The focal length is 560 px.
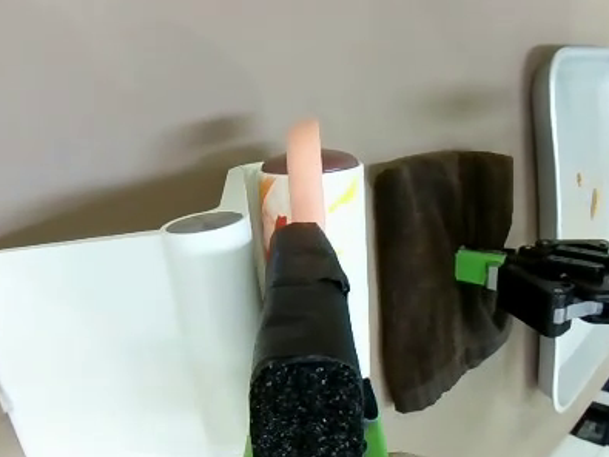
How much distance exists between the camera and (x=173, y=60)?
0.746ft

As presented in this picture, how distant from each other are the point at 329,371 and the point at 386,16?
270mm

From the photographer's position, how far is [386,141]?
32.5 centimetres

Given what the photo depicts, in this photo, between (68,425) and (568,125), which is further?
(568,125)

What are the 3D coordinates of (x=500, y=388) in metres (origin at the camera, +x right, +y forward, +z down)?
(0.177, 0.469, 0.141)

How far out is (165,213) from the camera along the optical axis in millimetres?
233

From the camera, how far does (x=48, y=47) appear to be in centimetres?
19.0

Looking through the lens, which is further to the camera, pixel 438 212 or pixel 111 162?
pixel 438 212

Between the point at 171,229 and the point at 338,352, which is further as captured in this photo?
the point at 171,229

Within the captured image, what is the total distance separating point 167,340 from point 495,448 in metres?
0.423

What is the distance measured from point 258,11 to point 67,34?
9.6 centimetres

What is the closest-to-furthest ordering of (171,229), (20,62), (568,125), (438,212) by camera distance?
(171,229) → (20,62) → (438,212) → (568,125)

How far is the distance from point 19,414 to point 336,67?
0.228 meters

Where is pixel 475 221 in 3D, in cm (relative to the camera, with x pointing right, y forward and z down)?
(11.9, 37.7, -0.5)

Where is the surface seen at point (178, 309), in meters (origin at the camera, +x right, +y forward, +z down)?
(-0.037, 0.159, 0.024)

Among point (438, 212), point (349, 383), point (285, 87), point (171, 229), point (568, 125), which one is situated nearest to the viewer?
point (349, 383)

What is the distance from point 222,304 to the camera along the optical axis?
0.153 m

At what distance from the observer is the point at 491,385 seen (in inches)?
17.88

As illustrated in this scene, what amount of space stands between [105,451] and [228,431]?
0.060 m

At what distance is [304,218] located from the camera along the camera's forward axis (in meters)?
0.173

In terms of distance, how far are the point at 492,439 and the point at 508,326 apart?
12.7 cm

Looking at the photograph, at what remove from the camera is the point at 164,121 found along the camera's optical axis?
0.228 metres

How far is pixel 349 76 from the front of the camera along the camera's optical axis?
29.9 centimetres
